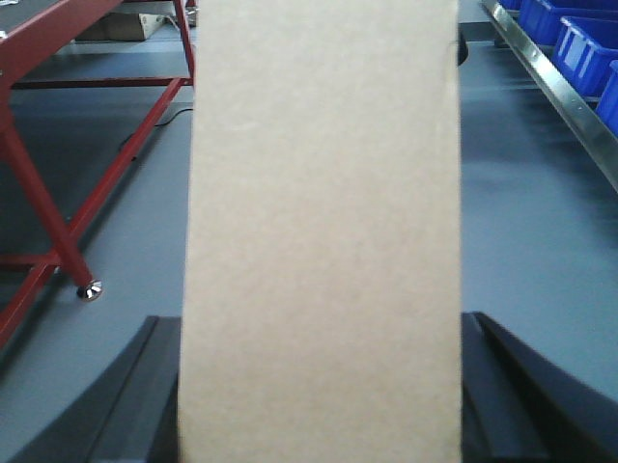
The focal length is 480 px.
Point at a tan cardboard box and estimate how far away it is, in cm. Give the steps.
Location: (322, 221)
Edge pixels: (187, 231), (460, 231)
Size in the image = 460 - 187 = 273 px
Real size ~ 4.7 cm
Distance = focal length * real size / size in the image = 480 * 4.7 / 273 = 8.3 cm
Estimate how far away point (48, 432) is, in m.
0.075
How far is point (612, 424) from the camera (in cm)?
6.7
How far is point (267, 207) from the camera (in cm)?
8.2
